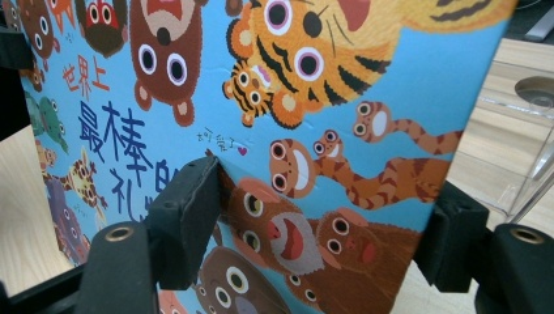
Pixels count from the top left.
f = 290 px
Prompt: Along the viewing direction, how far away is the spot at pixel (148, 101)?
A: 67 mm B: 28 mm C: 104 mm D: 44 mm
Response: C

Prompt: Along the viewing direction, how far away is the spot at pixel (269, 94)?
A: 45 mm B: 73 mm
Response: B

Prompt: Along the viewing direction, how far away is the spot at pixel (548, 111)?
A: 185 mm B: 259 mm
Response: B

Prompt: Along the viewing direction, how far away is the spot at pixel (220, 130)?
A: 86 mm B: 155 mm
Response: A

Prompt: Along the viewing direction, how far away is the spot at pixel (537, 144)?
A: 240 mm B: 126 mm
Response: A

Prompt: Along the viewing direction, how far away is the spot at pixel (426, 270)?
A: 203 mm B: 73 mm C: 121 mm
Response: B

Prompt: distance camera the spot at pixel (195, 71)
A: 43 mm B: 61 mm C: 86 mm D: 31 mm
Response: C

